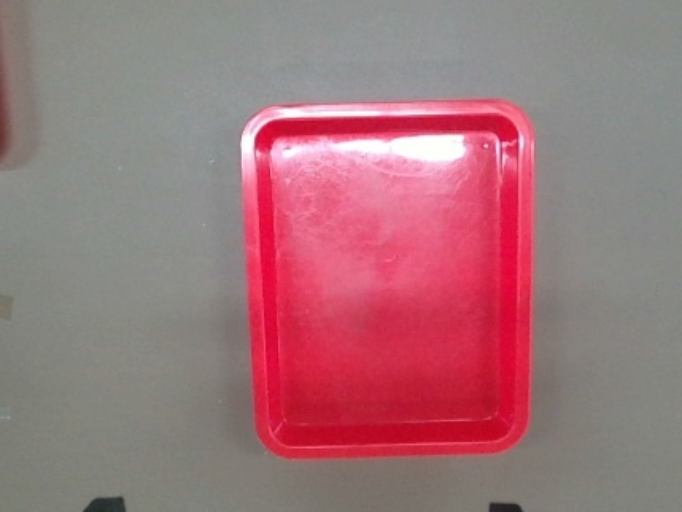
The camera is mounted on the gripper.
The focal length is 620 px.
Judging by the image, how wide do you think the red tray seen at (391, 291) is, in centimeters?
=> 26.6
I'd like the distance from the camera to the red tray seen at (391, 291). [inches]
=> 23.7
